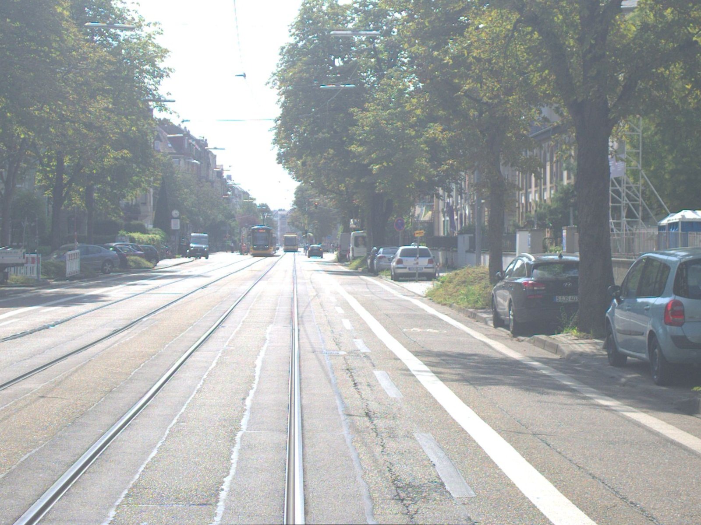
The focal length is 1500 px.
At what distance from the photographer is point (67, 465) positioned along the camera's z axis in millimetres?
10205

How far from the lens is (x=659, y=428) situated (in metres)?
13.6

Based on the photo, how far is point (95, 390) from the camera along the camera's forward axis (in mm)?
15339

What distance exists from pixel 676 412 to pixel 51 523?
8758 millimetres

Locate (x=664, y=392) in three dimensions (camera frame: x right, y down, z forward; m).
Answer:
(3.58, 1.47, 17.13)

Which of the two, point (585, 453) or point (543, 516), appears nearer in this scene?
point (543, 516)

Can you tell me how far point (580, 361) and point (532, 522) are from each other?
13605mm

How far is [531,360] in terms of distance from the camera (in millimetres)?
21457

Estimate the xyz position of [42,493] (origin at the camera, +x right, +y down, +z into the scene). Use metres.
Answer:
(-1.88, 1.40, 9.15)

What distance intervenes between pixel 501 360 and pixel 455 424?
825cm

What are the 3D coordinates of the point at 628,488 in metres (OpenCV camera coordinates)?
(1.84, 1.49, 9.96)

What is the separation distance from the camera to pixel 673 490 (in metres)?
10.0

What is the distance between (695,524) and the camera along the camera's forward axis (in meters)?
8.63

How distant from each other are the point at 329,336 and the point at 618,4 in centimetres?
716

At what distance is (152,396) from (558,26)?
11.2 metres

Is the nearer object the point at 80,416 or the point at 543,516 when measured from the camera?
the point at 543,516

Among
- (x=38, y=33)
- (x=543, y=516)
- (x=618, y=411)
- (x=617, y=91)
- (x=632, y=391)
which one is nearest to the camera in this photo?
(x=543, y=516)

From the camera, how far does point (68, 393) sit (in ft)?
49.5

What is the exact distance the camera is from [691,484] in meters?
10.4

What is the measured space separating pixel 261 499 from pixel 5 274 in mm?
35543

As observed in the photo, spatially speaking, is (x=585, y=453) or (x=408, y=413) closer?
(x=585, y=453)

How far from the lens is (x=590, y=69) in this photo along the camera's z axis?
27811 millimetres

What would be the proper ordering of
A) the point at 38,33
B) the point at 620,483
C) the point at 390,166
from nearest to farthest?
the point at 620,483 < the point at 38,33 < the point at 390,166
